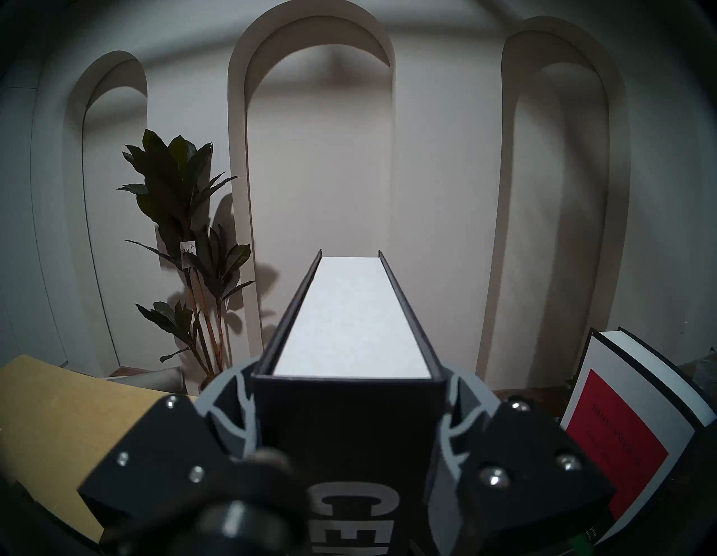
If you stretched a string from point column 377, row 23 straight to point column 586, row 243, how long would it be? Give it in cm. 163 centimetres.
Need depth of point column 444, row 74 from the camera. Give it in cm. 111 centimetres.
Tell me: point column 537, row 430 or point column 603, row 138, which is nearer the camera? Point column 537, row 430.
For the log: distance between point column 603, row 138 and point column 444, row 74? Give it in cm. 106 centimetres.
Which of point column 377, row 23 and point column 586, row 243 is the camera farther from? Point column 586, row 243.
How much farther away does point column 569, row 309 sit than point column 225, row 22? Give it in cm. 45 centimetres.
Distance from point column 569, row 309 to point column 537, row 430? Give it in cm. 197 centimetres.
